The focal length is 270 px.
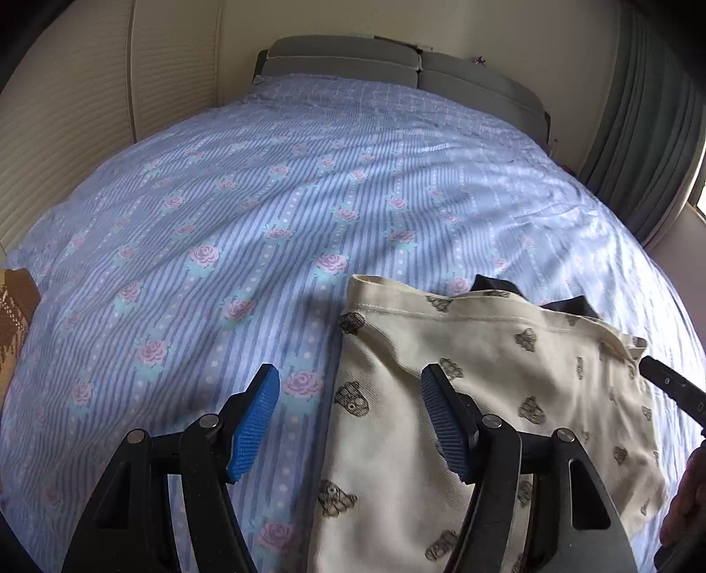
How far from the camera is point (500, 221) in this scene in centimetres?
28.1

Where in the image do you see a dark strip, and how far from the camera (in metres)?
(497,284), 0.170 metres

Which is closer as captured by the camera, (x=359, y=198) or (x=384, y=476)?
(x=384, y=476)

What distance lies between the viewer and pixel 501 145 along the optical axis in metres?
0.779

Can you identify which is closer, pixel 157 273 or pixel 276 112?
pixel 157 273

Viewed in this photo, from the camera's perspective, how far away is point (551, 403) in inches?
5.22

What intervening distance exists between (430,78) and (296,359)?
1.681 metres

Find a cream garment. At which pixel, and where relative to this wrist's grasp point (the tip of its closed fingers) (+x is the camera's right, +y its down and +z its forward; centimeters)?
(508, 397), offset (9.8, 2.5, 0.8)

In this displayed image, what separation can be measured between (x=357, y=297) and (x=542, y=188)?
0.600m

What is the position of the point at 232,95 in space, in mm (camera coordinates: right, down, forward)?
(-859, -1507, 1440)

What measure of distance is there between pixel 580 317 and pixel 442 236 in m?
0.148

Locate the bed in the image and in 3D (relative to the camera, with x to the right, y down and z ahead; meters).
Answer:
[287, 199], at (-0.061, -0.100, 0.251)

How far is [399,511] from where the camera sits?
0.341 feet

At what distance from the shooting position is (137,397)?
11.7 cm

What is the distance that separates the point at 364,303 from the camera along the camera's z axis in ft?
0.500

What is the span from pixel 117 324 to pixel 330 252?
174 mm

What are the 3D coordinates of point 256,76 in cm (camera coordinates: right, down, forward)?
(-54.3, -131.4, 111.4)

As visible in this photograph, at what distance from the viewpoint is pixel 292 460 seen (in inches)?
4.61

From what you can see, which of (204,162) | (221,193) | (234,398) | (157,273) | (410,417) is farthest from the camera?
(204,162)

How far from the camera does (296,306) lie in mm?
168
